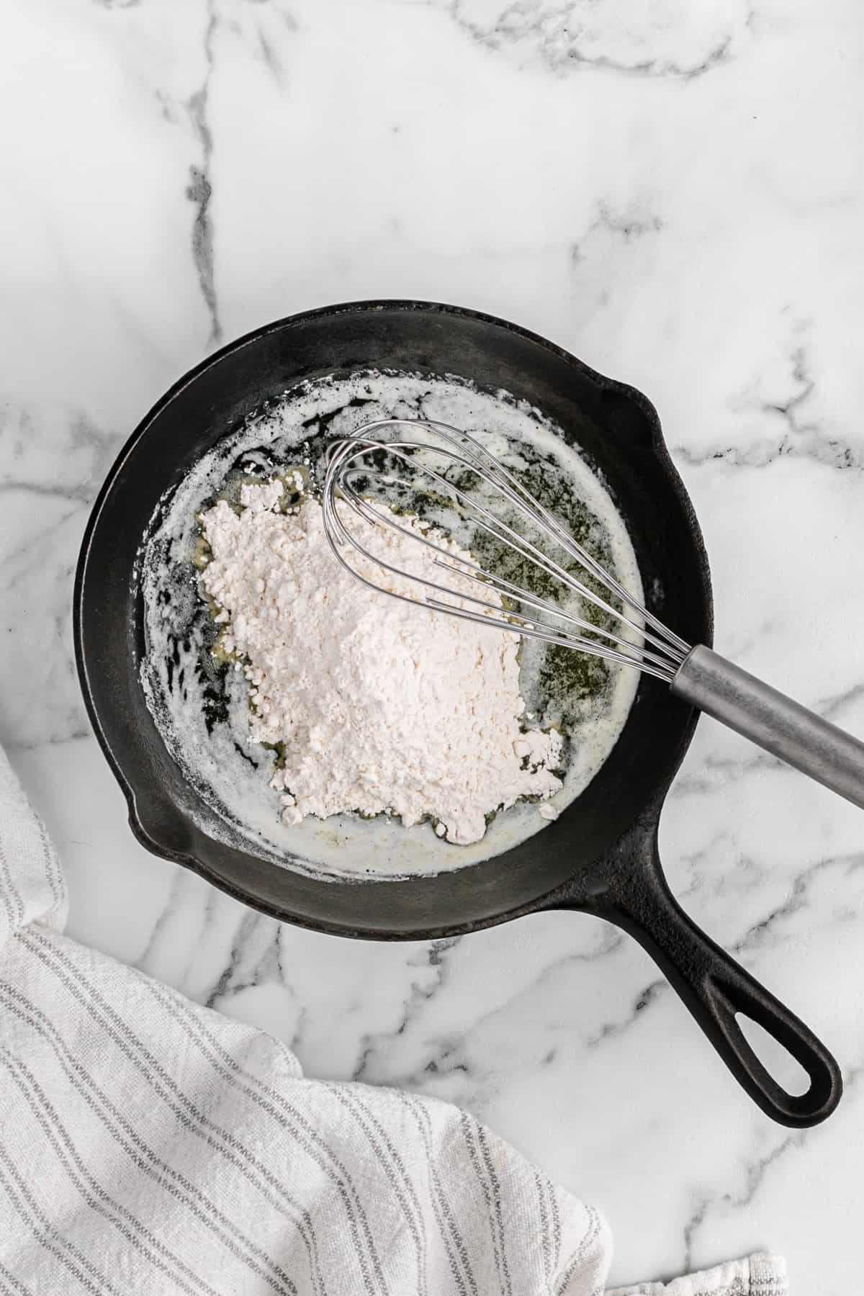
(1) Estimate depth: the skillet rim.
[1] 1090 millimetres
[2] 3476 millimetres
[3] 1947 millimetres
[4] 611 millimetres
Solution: 4
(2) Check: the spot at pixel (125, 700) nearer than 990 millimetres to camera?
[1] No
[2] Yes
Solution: 2
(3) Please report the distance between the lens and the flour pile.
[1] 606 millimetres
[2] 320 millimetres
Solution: 1
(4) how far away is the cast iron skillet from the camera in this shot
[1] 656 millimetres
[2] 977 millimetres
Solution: 1
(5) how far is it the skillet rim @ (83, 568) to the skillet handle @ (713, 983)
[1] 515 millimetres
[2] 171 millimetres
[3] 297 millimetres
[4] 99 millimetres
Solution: 3
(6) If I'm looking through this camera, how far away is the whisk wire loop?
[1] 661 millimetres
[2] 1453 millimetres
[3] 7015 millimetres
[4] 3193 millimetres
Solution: 1
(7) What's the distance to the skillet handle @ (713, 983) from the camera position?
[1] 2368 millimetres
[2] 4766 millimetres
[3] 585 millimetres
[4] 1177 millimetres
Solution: 3
